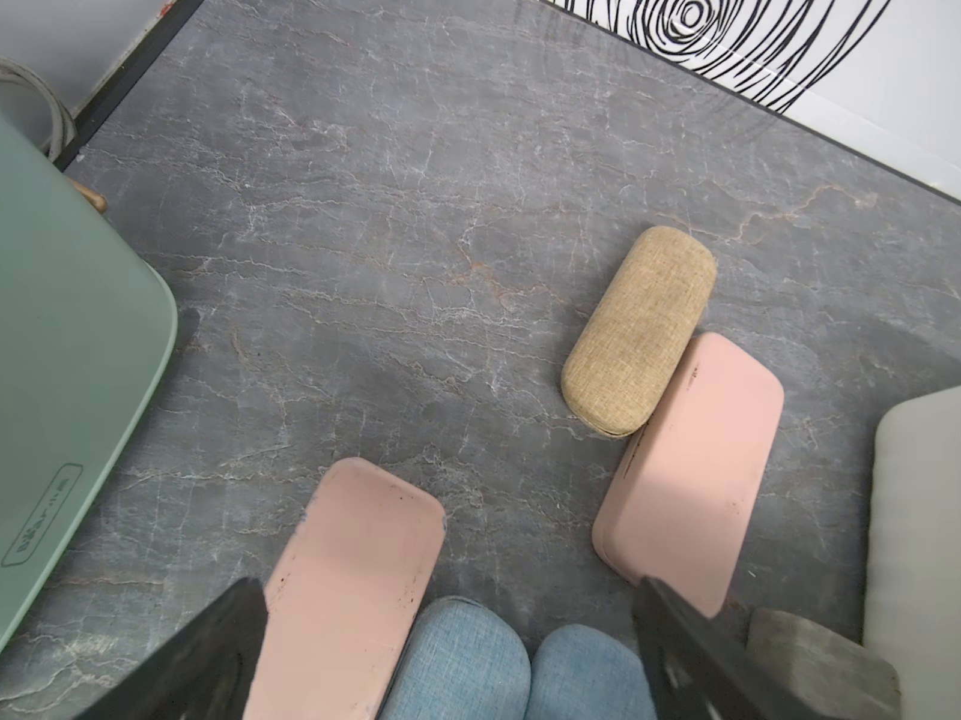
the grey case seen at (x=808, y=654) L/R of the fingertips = right
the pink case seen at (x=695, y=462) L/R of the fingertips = right
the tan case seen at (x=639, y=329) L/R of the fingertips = right
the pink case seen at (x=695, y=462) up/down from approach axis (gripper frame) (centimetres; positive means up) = -7.0
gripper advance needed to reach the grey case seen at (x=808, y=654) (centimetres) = 6.5
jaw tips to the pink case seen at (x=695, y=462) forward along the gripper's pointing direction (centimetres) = 12.8
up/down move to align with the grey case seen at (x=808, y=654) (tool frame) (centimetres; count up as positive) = -14.1
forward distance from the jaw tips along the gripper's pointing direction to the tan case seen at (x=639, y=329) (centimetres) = 17.7
